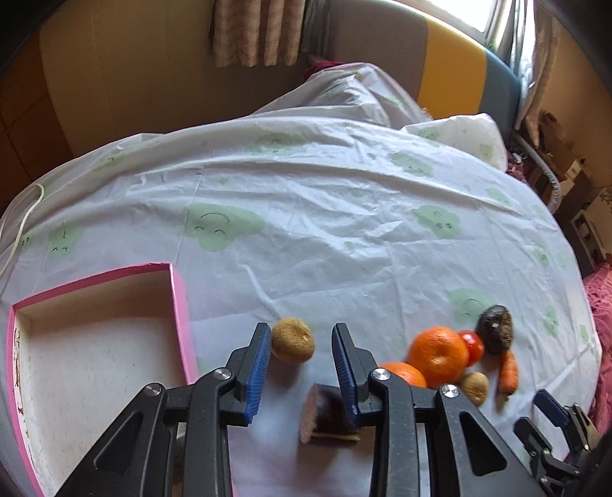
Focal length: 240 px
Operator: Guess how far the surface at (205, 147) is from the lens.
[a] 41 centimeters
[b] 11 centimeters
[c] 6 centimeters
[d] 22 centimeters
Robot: d
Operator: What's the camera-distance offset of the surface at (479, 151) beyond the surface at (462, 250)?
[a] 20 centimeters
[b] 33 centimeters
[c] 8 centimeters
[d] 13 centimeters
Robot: a
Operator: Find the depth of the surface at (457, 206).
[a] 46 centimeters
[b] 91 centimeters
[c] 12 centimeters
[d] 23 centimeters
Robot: d
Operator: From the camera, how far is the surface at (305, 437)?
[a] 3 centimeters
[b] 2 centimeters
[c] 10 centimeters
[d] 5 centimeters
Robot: c
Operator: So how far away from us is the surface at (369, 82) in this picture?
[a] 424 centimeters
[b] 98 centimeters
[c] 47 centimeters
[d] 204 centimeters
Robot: c
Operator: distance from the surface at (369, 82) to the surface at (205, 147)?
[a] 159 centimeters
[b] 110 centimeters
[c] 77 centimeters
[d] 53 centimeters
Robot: d
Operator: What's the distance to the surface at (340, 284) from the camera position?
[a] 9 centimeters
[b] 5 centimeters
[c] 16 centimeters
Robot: c
